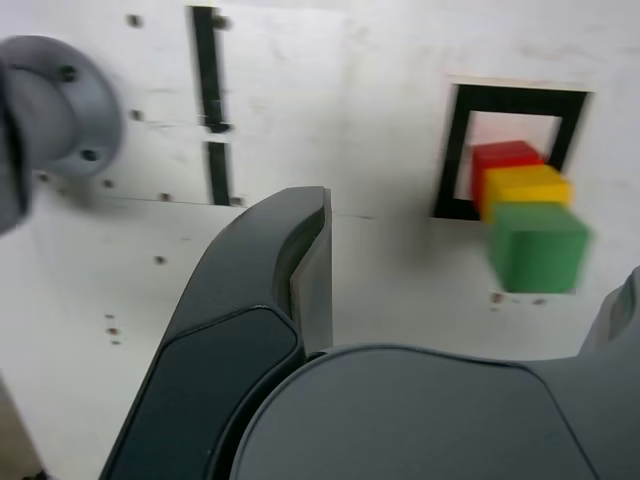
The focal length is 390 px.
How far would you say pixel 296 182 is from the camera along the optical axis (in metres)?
0.324

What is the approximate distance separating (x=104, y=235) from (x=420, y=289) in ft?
0.982

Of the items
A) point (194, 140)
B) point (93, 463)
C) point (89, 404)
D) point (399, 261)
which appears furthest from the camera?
point (93, 463)

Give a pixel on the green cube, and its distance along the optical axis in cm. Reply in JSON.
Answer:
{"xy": [536, 248], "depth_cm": 21.0}

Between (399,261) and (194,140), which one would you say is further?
(399,261)

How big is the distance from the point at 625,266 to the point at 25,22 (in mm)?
517

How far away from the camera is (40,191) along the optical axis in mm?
348

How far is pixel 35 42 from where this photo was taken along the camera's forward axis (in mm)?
281

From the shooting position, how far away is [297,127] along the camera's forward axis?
303 mm

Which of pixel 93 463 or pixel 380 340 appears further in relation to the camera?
pixel 93 463

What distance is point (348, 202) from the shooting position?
328 mm

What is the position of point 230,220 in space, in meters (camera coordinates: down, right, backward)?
(-0.018, -0.076, -0.345)

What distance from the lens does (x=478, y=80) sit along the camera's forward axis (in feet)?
0.909

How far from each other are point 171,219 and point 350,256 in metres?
0.164

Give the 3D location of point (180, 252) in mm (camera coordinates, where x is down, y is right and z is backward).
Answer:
(11, -128, -365)

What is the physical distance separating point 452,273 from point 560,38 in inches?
7.64

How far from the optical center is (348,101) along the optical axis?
0.955 feet

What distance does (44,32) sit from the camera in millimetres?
287
